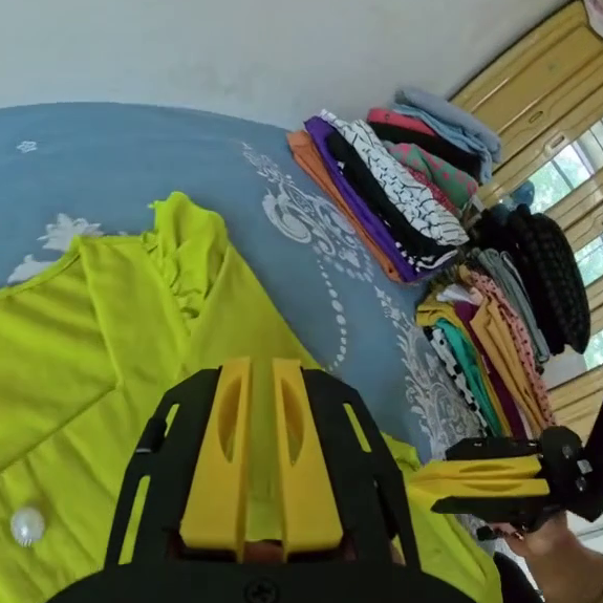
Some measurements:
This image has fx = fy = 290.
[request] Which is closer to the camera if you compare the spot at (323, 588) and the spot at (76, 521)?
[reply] the spot at (323, 588)
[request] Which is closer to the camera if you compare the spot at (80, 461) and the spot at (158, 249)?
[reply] the spot at (80, 461)
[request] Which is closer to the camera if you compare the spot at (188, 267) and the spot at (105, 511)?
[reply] the spot at (105, 511)
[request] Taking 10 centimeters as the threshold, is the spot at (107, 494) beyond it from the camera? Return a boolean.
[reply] true
